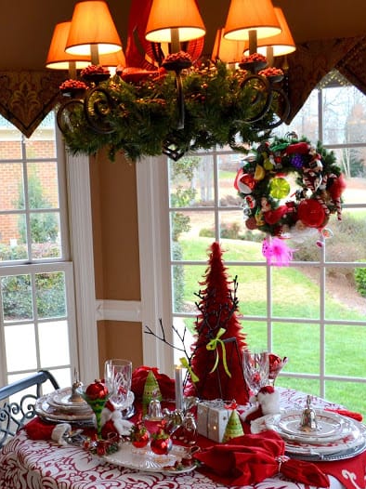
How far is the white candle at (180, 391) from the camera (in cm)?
225.0
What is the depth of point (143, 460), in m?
1.936
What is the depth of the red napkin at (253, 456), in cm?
184.7
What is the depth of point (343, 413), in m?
2.317
